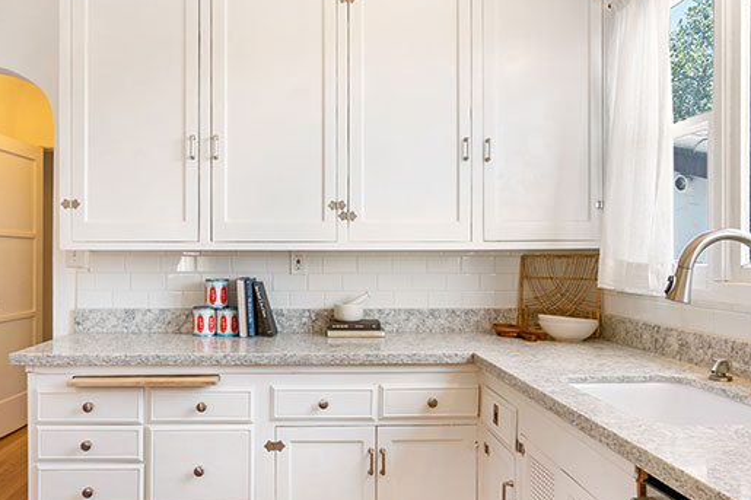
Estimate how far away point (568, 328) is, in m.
2.56
